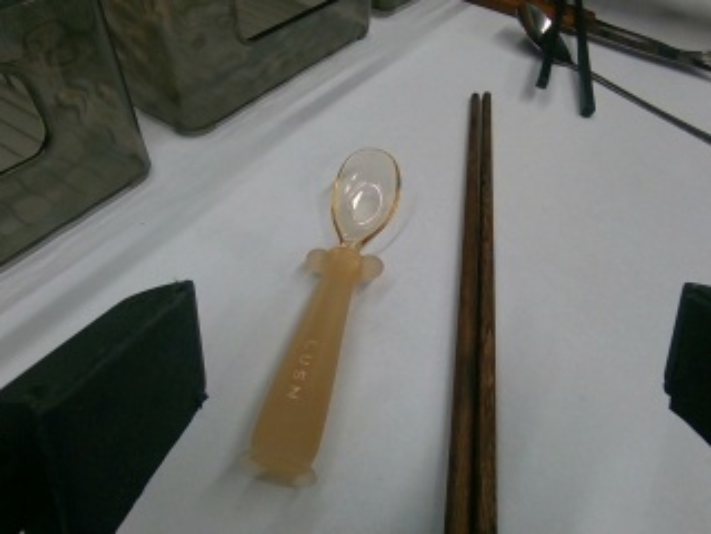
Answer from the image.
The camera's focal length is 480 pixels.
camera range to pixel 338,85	262mm
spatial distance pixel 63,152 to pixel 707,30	445mm
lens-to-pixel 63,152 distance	170mm
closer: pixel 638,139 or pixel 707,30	pixel 638,139
